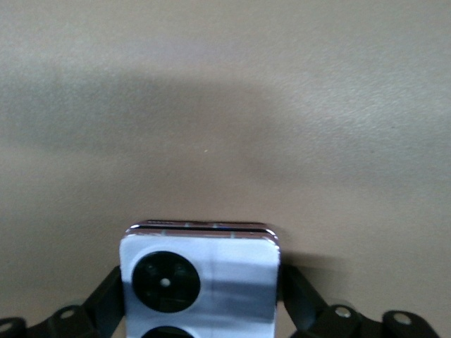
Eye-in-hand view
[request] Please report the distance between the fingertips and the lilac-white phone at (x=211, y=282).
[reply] About 3.9 cm.
